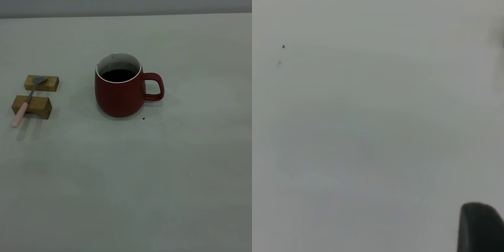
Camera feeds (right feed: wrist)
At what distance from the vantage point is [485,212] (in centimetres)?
11.8

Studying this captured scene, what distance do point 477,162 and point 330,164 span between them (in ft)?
0.478

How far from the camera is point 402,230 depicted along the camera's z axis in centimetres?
47.3

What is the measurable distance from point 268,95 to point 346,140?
9.4cm

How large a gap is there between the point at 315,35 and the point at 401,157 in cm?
16.8

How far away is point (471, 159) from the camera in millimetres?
512

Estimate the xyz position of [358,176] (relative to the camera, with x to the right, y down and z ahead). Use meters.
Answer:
(-0.019, 0.049, 0.491)

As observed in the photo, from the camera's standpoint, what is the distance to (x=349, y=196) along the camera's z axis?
1.582 feet

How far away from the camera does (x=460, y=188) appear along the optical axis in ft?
1.631

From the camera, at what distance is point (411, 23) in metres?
0.577

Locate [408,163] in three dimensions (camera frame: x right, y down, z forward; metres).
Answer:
(0.030, 0.037, 0.503)

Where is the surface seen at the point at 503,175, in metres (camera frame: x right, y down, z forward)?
(0.123, 0.049, 0.508)

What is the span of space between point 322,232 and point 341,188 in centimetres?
4.6

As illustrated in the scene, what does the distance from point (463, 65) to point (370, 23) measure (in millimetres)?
114

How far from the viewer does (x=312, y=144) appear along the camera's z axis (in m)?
0.501

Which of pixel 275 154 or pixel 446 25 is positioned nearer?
pixel 275 154

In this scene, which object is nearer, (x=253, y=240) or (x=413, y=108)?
(x=253, y=240)

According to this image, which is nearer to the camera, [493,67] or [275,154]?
[275,154]

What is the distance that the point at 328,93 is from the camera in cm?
52.8

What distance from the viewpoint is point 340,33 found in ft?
1.841

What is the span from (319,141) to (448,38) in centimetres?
19.1
